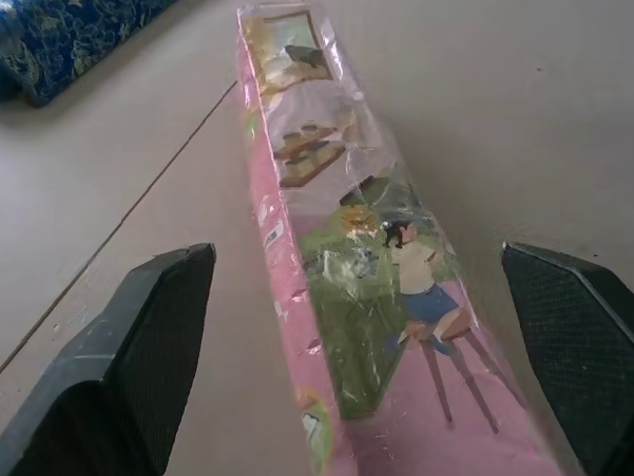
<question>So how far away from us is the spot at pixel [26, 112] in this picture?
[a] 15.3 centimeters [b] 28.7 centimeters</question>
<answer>[b] 28.7 centimeters</answer>
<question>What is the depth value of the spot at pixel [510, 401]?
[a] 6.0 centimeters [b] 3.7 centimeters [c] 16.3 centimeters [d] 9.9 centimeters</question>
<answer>[d] 9.9 centimeters</answer>
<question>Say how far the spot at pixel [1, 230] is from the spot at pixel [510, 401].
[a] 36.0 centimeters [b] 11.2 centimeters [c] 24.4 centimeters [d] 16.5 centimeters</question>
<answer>[c] 24.4 centimeters</answer>
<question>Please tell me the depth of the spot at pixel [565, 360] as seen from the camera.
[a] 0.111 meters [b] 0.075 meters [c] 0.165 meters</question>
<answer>[b] 0.075 meters</answer>
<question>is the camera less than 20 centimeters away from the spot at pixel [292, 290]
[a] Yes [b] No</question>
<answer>[a] Yes</answer>
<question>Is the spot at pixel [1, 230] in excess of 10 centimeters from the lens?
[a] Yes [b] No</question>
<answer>[a] Yes</answer>
